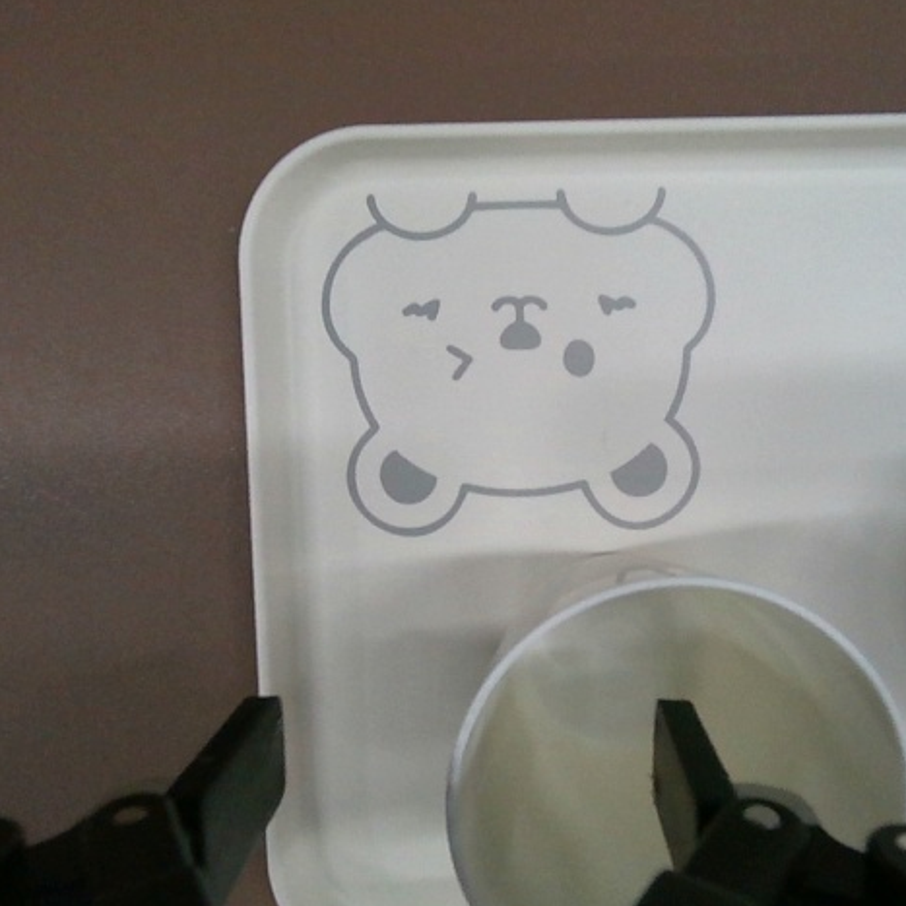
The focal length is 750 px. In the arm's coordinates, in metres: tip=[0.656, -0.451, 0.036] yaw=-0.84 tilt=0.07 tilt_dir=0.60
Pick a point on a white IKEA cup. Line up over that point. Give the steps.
White IKEA cup: at (553, 825)
Spot straight below the gripper: (467, 750)
Error right in the image ≈ 0.019 m
Error up in the image ≈ -0.017 m
Image right, in the arm's axes = (cos(yaw), sin(yaw)) = (cos(-0.84), sin(-0.84)) = (0.667, -0.745)
Image up, in the arm's axes = (-sin(yaw), cos(yaw)) = (0.745, 0.667)
Move = error right × image right + error up × image up = 0.019 × (0.667, -0.745) + (-0.017) × (0.745, 0.667) = (0.000, -0.025) m
Target = tip + move = (0.656, -0.451) + (0.000, -0.025) = (0.656, -0.476) m
Length of the move = √(0.000² + (-0.025)²) = 0.025 m
Lined up to begin with (within 0.02 m)? 0.025 ≥ 0.02, so no
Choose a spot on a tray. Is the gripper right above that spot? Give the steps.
Tray: at (808, 359)
Spot straight below the gripper: (467, 750)
Error right in the image ≈ 0.091 m
Error up in the image ≈ 0.089 m
Image right, in the arm's axes = (cos(yaw), sin(yaw)) = (cos(-0.84), sin(-0.84)) = (0.667, -0.745)
Image up, in the arm's axes = (-sin(yaw), cos(yaw)) = (0.745, 0.667)
Move = error right × image right + error up × image up = 0.091 × (0.667, -0.745) + 0.089 × (0.745, 0.667) = (0.127, -0.008) m
Target = tip + move = (0.656, -0.451) + (0.127, -0.008) = (0.783, -0.459) m
Length of the move = √(0.127² + (-0.008)²) = 0.127 m
Lined up (within 0.02 m)? 0.127 ≥ 0.02, so no
